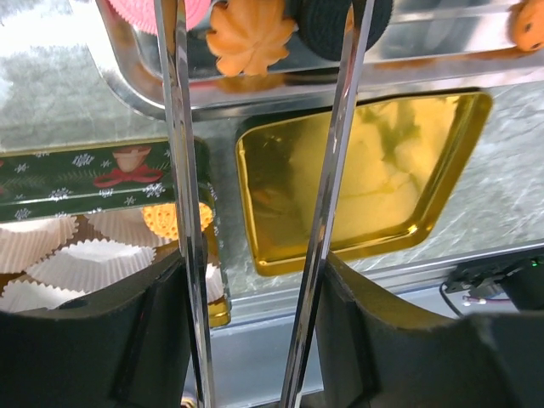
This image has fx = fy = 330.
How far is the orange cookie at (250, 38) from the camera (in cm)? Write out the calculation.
Real span ~ 4.1 cm
Edges: (206, 38), (289, 38)
Span in pixels = 289 - 206 = 83 px
Depth = focal length * real span / span in pixels = 330 * 4.1 / 83 = 16.3 cm
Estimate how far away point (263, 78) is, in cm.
18.8
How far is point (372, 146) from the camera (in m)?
0.24
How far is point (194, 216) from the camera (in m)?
0.10
